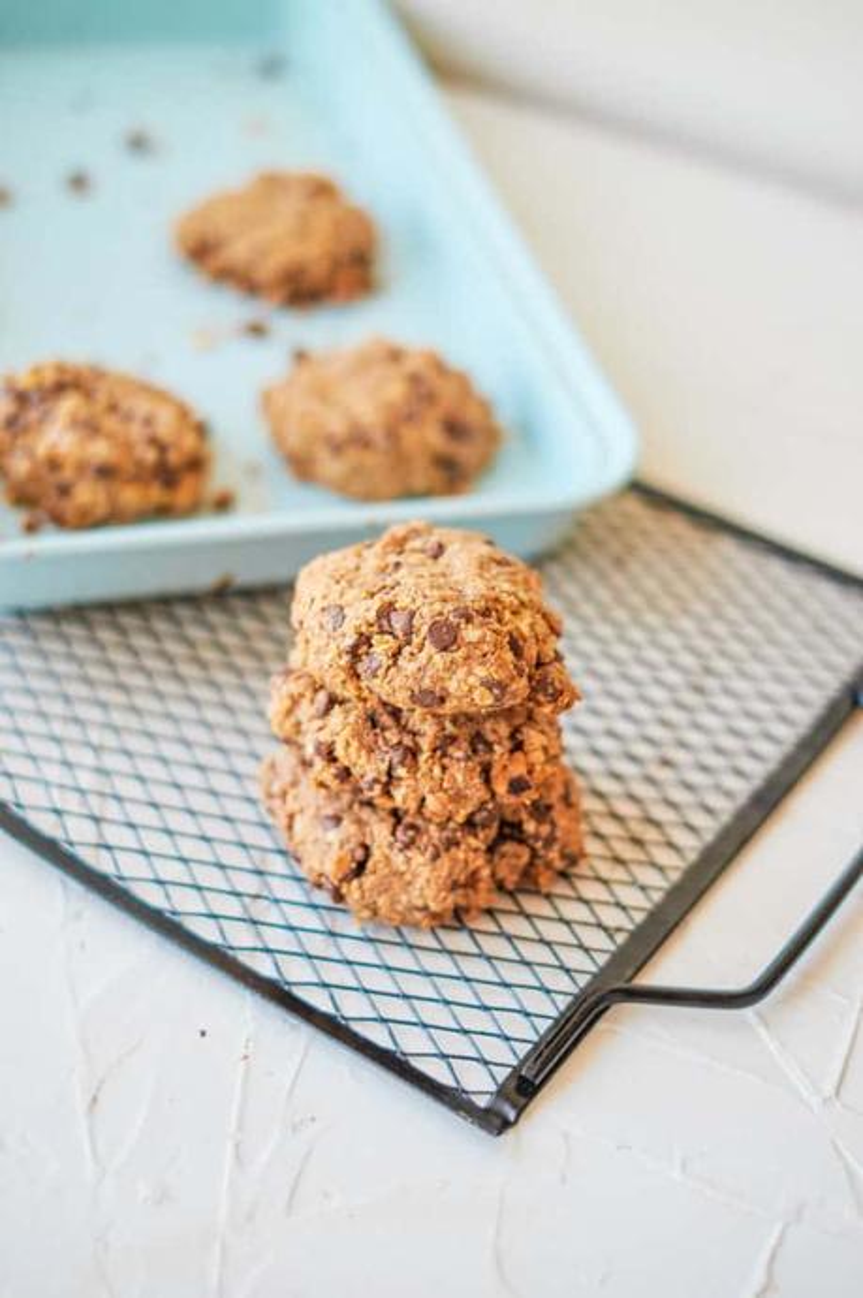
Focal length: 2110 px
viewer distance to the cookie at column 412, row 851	477 millimetres
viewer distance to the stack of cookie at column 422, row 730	465 millimetres
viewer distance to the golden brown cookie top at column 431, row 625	447 millimetres
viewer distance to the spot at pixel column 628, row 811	530 millimetres
